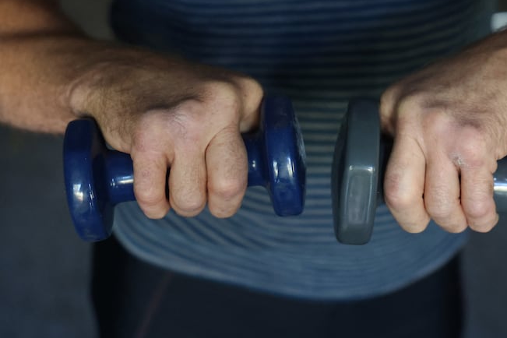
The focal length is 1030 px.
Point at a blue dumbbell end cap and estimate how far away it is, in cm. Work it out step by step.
Position in the image: (85, 178)
Edge pixels: (79, 119), (93, 241)
Apparent size = √((93 − 79)² + (241 − 119)²) = 123 px
Physical size ≈ 8.0 cm
Distance = focal length × physical size ÷ apparent size = 1030 × 8.0 ÷ 123 = 67.0 cm
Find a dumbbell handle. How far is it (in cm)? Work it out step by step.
Position in the image: (126, 173)
Edge pixels: (103, 177), (262, 160)
Apparent size = √((262 − 103)² + (177 − 160)²) = 160 px
Physical size ≈ 10.8 cm
Distance = focal length × physical size ÷ apparent size = 1030 × 10.8 ÷ 160 = 69.5 cm
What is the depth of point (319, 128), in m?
0.87
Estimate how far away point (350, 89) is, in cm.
87.7
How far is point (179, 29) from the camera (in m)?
0.88
